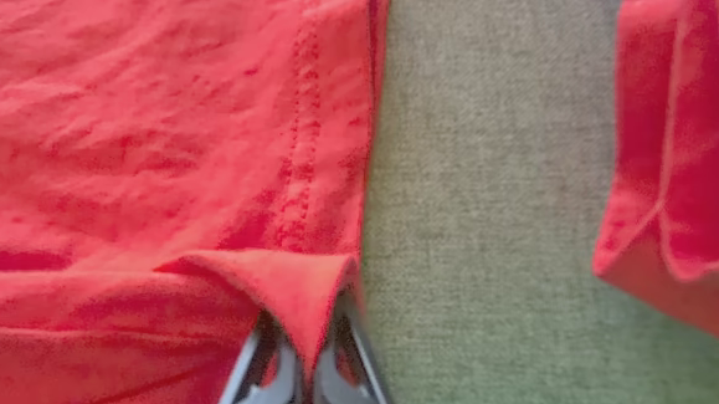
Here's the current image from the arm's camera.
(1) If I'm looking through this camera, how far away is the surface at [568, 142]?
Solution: Maybe 0.134 m.
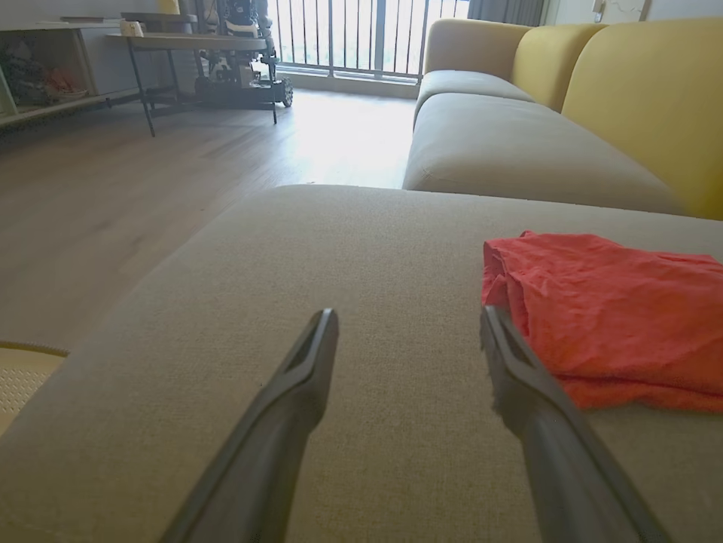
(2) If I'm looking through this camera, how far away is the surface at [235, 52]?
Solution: Maybe 2.764 m.
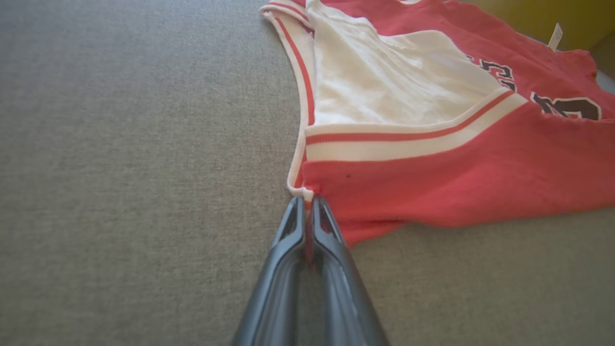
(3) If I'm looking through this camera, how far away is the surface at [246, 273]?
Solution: Maybe 0.088 m.
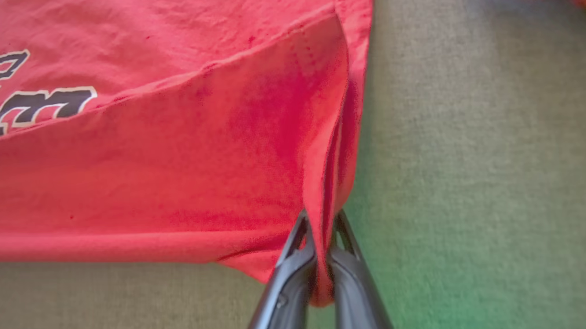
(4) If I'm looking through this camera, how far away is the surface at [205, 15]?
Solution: Maybe 0.158 m.
